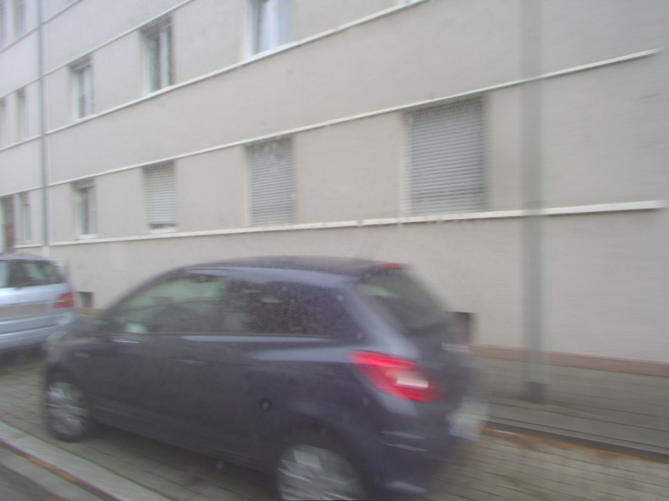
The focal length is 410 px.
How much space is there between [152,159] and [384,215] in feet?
18.8

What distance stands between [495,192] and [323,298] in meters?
3.87

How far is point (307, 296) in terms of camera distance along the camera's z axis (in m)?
2.33

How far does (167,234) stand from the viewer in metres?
8.98

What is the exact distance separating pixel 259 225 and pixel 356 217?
2.13 meters

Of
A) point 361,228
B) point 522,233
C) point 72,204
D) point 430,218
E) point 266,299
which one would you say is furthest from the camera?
point 72,204

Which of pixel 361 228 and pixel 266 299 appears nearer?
pixel 266 299

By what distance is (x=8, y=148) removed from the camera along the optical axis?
12.8m

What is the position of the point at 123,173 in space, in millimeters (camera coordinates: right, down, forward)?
(-4951, -1738, 9599)

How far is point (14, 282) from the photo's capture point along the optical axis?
5920 millimetres

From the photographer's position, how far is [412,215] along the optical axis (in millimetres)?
6091

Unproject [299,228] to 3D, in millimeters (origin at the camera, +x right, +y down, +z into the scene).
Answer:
(-596, -356, 6975)

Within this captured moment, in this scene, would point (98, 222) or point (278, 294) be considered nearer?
point (278, 294)

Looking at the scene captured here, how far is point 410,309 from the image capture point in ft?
9.75

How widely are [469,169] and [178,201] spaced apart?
5.89m

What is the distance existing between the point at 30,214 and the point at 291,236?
9.65 m

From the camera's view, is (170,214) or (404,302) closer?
(404,302)

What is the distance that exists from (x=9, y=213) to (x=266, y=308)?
14.9m

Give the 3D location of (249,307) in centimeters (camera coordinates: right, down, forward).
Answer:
(-59, 38, 281)

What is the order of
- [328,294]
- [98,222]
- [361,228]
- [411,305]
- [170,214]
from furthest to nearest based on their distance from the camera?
[98,222] > [170,214] > [361,228] > [411,305] > [328,294]

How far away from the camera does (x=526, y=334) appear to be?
5156mm

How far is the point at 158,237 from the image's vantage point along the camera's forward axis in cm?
889

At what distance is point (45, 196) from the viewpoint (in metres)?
11.4
